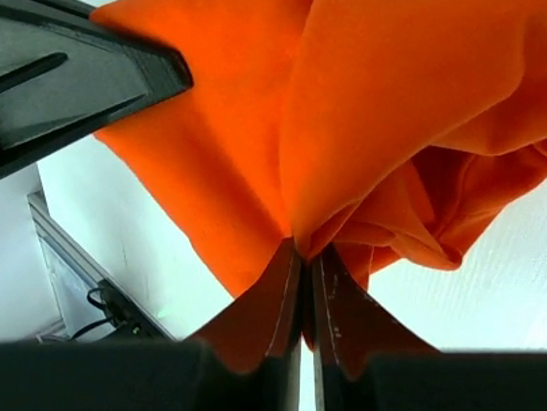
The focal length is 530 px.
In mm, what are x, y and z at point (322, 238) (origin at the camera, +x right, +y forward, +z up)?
(12, 126, -8)

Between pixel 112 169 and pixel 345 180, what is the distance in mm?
461

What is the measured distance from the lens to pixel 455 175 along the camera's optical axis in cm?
16.3

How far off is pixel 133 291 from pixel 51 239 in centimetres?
22.7

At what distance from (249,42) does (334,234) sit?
59 mm

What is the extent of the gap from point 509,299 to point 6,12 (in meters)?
0.243

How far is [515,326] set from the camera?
26.1 cm

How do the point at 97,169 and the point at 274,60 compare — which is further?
the point at 97,169

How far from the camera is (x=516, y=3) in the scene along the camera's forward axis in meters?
0.115

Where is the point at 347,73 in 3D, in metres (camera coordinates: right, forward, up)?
(0.017, 0.120, 0.030)

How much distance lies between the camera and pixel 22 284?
892mm

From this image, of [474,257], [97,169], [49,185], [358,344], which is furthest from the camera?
[49,185]

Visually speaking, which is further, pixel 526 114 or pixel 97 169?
pixel 97 169

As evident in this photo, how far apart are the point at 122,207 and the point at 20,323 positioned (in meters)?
0.491

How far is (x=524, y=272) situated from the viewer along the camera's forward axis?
244 mm

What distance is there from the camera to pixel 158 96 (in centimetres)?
16.3

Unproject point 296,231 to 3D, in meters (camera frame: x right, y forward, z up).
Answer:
(0.006, 0.126, -0.006)

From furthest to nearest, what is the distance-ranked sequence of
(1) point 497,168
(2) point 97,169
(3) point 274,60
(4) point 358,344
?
(2) point 97,169 → (1) point 497,168 → (3) point 274,60 → (4) point 358,344

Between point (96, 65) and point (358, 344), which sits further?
point (96, 65)

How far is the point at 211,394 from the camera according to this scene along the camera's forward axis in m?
0.036

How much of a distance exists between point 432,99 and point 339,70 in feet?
0.074

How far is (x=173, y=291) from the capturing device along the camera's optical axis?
1.845 ft

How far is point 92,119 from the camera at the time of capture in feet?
0.553
